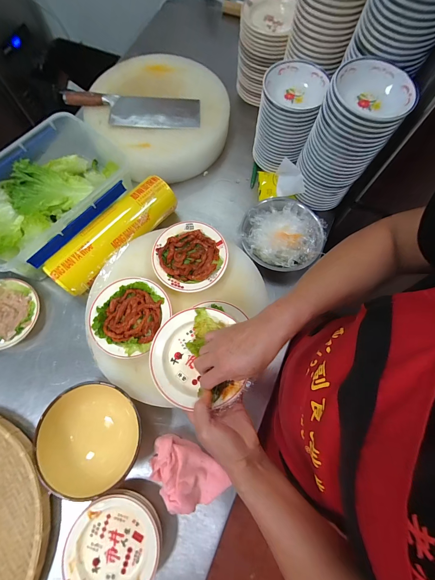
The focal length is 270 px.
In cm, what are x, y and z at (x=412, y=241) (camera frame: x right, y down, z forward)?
(23.1, -5.7, 31.8)

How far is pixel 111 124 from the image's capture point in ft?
2.222

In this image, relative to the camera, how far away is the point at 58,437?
1.528 feet

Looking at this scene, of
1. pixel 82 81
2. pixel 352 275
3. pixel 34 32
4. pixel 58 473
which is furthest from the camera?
pixel 82 81

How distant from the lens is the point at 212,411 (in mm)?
386

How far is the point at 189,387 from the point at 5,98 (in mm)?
1510

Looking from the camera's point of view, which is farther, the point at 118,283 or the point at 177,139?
the point at 177,139

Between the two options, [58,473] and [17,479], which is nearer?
[58,473]

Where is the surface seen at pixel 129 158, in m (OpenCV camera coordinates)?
(-0.220, -0.326, 0.670)

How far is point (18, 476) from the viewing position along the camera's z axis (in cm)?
51.0

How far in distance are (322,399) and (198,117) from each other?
0.733 meters

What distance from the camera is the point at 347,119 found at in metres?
0.481

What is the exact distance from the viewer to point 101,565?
45.2 cm

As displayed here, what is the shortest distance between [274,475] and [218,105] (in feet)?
2.785

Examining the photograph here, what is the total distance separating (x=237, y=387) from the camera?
15.88 inches

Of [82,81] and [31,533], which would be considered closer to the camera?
[31,533]

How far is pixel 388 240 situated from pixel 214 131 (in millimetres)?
588

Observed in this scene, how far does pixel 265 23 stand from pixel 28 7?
1.090 m

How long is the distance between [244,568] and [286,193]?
53.74 inches

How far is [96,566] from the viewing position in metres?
0.450

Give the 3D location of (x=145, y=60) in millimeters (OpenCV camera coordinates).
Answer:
(-211, -671, 786)

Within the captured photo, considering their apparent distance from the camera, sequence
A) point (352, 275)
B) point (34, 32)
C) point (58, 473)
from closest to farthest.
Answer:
point (352, 275)
point (58, 473)
point (34, 32)

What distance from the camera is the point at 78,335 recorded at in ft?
1.984
